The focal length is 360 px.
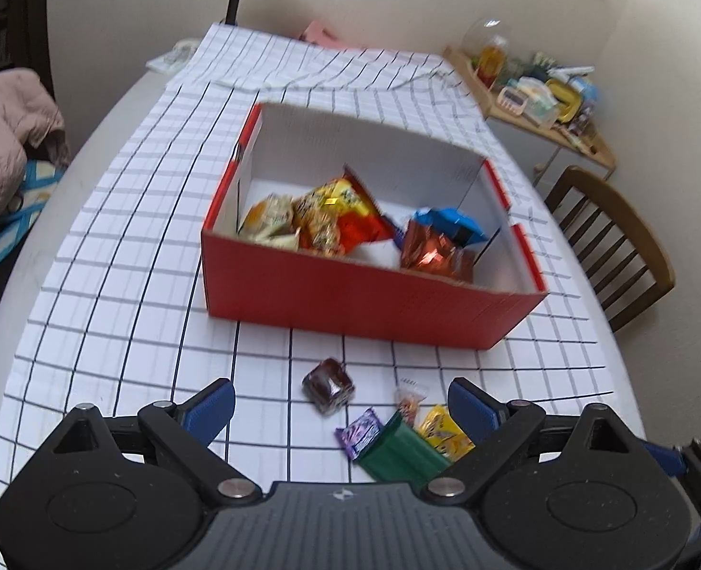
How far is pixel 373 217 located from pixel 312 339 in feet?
0.427

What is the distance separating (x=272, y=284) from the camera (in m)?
0.258

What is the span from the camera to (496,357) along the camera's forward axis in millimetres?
358

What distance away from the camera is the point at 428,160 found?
16.12 inches

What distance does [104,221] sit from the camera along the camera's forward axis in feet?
1.072

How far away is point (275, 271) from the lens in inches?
9.63

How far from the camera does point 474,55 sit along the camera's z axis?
2.771 feet

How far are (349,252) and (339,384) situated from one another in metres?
0.164

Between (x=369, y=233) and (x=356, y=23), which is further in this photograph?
(x=356, y=23)

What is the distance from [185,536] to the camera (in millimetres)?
42

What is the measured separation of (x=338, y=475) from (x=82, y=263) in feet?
1.042

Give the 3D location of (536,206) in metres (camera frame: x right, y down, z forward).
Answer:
(0.345, -0.148, 0.589)

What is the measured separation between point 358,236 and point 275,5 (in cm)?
87.3

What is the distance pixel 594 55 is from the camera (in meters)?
0.894

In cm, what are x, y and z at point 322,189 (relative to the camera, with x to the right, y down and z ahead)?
(-2.7, -9.5, 34.7)

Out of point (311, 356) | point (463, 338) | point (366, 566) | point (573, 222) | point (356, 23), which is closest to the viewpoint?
point (366, 566)

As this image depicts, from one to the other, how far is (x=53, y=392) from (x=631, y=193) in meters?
1.428

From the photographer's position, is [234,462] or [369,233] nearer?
[234,462]

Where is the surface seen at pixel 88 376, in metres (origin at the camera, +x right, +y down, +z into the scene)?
(-0.218, 0.074, 0.232)

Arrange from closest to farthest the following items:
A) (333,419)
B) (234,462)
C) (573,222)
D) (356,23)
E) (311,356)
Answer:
(234,462), (333,419), (311,356), (356,23), (573,222)

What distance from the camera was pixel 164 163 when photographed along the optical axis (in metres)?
0.404

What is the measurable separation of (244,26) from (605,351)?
113.1cm

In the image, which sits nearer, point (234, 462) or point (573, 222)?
point (234, 462)
